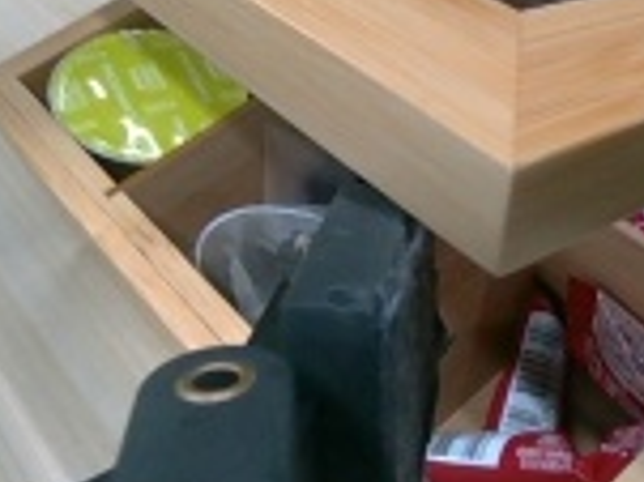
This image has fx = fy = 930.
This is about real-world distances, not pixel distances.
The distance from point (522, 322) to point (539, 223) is 6.5 inches.
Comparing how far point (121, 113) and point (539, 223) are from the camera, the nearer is point (539, 223).
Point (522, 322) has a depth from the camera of 9.3 inches.
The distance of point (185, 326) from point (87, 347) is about 4.6 inches.
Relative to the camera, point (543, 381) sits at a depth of 8.8 inches.
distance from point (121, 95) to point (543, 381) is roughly 5.6 inches
